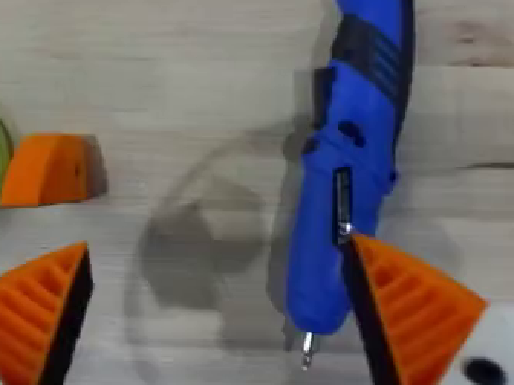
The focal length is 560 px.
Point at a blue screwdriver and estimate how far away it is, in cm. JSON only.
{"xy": [361, 86], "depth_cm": 30.4}
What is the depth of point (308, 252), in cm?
31.1
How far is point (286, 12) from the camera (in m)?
0.34
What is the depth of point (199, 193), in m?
0.35
